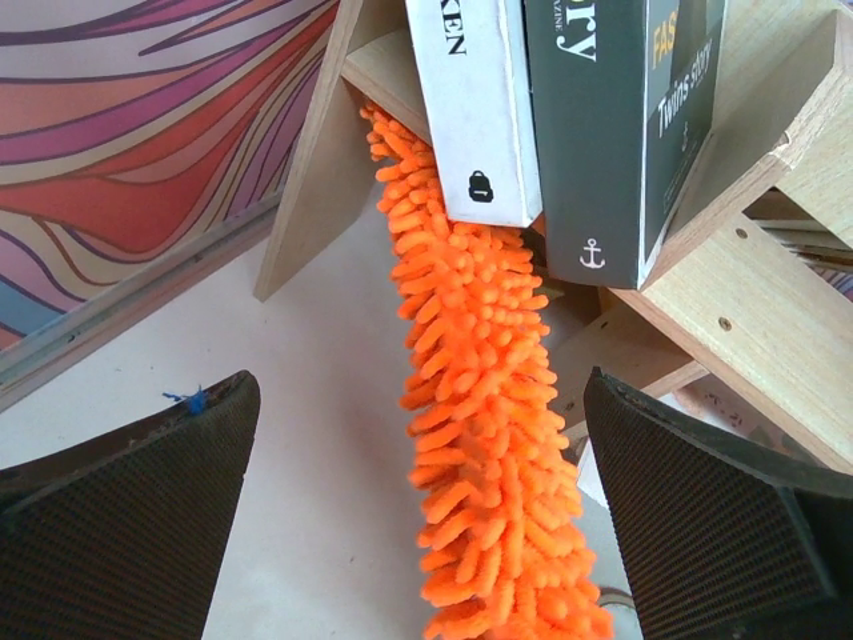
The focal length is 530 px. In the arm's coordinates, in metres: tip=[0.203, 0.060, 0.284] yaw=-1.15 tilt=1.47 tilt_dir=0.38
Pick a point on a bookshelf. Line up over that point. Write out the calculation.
Bookshelf: at (729, 306)
Spot straight below the gripper: (258, 547)
Gap right in the picture: about 0.200 m
Gap up in the picture: about 0.100 m
Picture right, in the arm's axes = (cos(yaw), sin(yaw)) = (cos(-1.15), sin(-1.15)) = (0.408, -0.913)
Picture up, in the arm's axes = (-sin(yaw), cos(yaw)) = (0.913, 0.408)
Move = gap right * picture right + gap up * picture up = 0.200 * (0.408, -0.913) + 0.100 * (0.913, 0.408) = (0.173, -0.142) m
Goal = tip + move = (0.203, 0.060) + (0.173, -0.142) = (0.376, -0.082) m
Length of the move = sqrt(0.173^2 + (-0.142)^2) = 0.224 m
Lined up to begin with (within 0.02 m)? 0.224 >= 0.02, so no
